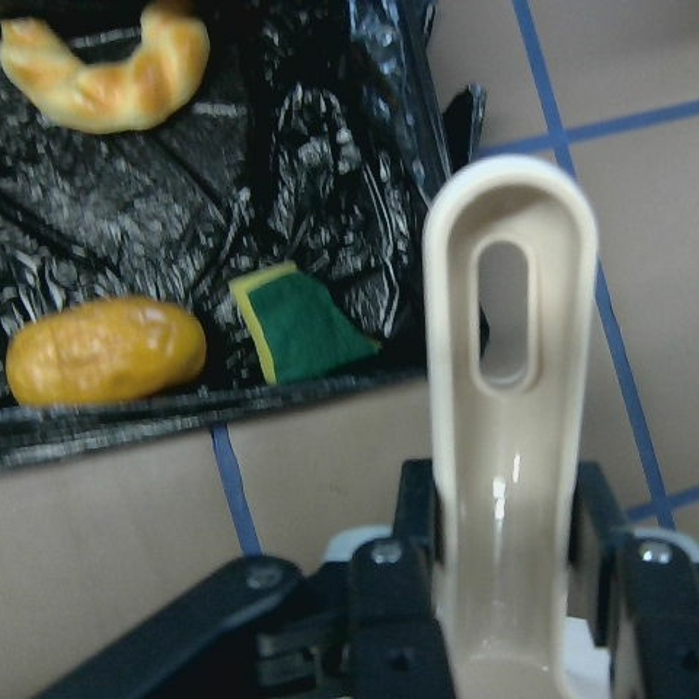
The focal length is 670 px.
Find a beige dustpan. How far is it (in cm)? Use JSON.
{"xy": [504, 428], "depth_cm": 15.5}
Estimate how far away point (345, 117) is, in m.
0.406
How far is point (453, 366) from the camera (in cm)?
14.0
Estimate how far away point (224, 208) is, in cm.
40.1
